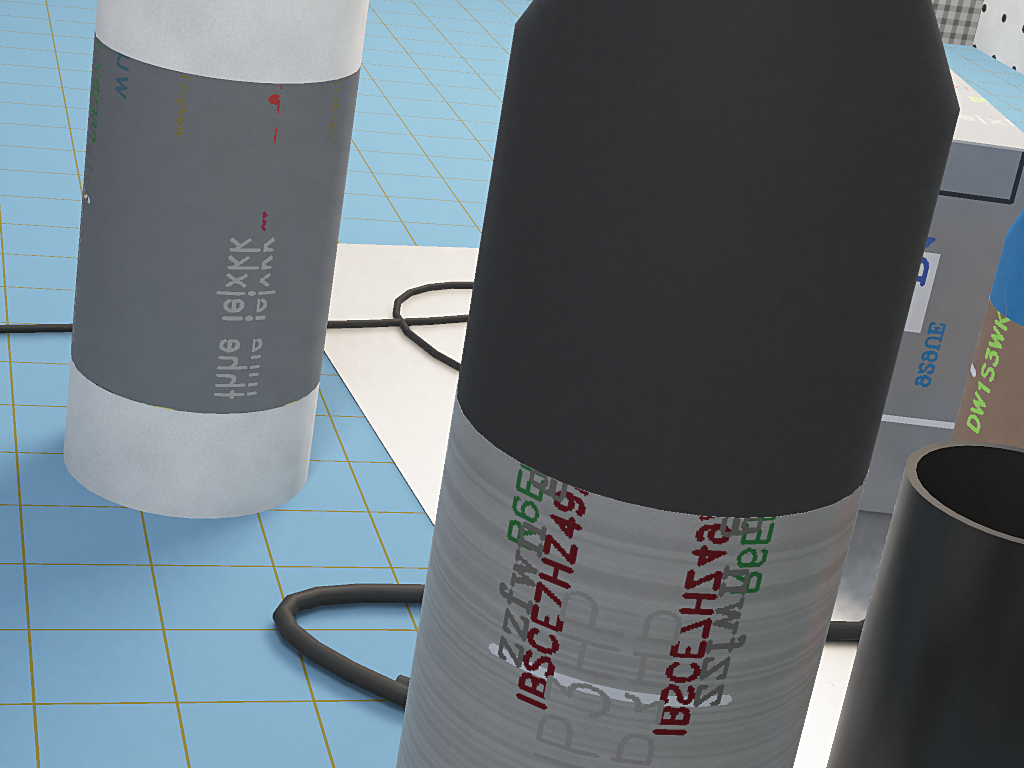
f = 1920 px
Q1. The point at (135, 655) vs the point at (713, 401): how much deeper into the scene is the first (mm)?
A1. 220

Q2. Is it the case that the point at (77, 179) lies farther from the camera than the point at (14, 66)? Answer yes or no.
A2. no

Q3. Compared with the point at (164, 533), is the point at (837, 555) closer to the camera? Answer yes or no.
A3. yes

